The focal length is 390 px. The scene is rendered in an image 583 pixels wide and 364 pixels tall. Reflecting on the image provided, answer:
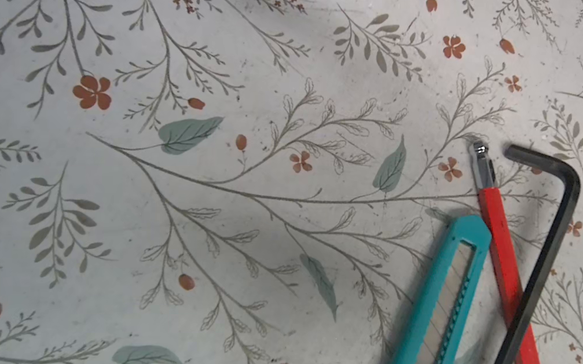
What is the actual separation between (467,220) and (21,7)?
25.9 centimetres

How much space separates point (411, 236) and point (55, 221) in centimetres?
17.4

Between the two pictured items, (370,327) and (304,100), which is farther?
(304,100)

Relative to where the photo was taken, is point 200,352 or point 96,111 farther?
point 96,111

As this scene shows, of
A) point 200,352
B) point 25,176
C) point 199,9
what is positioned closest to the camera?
point 200,352

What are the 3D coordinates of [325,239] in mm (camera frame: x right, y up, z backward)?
(19, -29, -205)

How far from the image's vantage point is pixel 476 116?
0.23 meters

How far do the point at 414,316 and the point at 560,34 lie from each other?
215mm

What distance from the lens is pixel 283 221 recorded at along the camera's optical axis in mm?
208

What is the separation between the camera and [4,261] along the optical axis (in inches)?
7.93

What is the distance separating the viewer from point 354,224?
20.8 centimetres

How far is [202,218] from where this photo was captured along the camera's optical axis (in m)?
0.21

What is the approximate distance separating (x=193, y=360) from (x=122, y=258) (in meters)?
0.06

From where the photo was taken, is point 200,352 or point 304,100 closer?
point 200,352

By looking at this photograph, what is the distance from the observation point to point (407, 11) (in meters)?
0.25

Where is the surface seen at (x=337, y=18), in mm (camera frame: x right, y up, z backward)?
(30, 94, -245)

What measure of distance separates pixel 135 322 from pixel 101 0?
16.3cm

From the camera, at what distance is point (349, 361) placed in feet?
0.62

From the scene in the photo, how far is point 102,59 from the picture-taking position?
23.1 cm

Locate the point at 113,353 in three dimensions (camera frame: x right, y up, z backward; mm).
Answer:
(-77, -72, -190)

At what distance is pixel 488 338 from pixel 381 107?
135 mm

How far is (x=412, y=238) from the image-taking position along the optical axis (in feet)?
0.68

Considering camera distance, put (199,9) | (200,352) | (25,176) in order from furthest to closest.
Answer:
(199,9), (25,176), (200,352)
